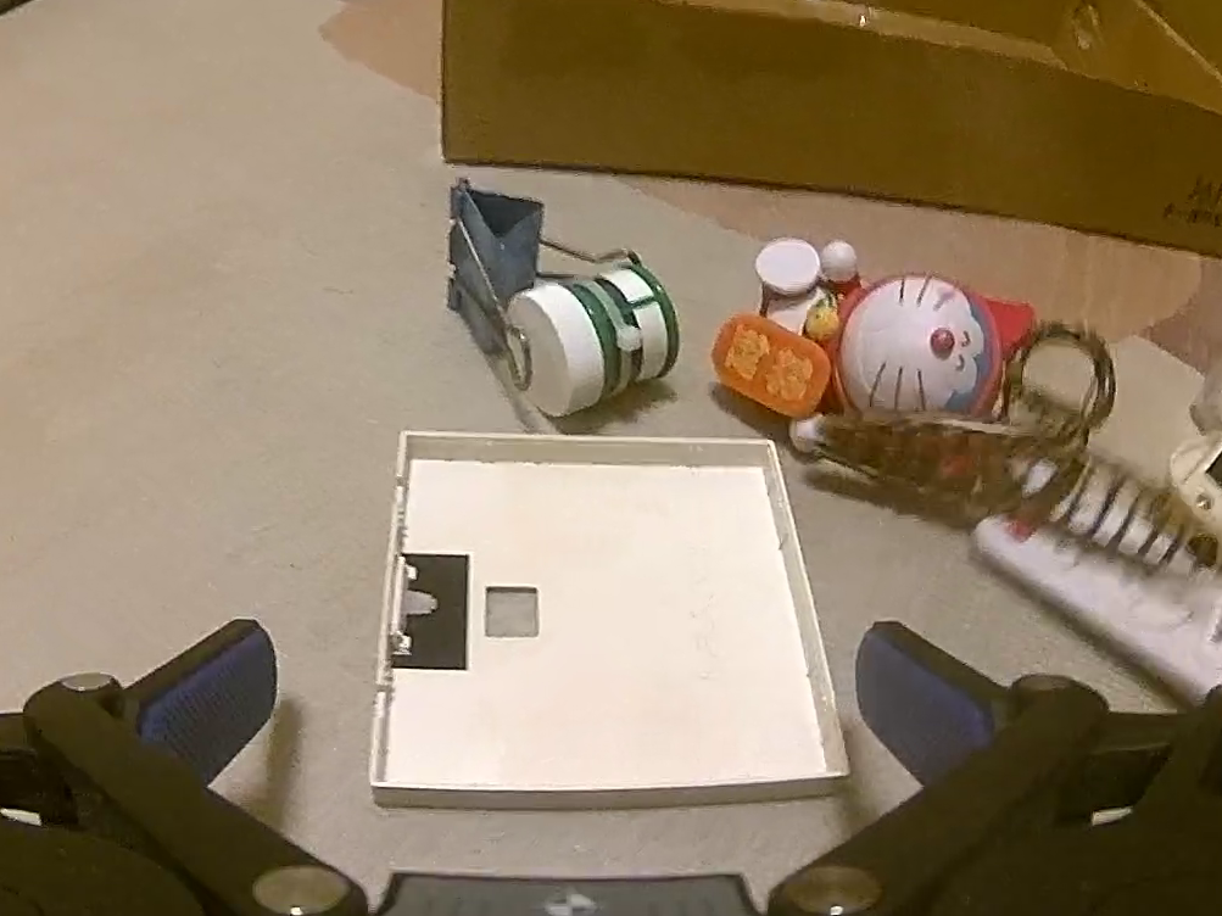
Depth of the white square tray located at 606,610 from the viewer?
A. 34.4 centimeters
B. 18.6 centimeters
B. 18.6 centimeters
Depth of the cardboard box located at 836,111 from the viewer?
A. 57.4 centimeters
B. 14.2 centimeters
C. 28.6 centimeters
C. 28.6 centimeters
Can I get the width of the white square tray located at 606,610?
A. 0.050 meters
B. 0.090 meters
B. 0.090 meters
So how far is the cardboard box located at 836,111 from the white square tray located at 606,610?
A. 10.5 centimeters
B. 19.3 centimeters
B. 19.3 centimeters
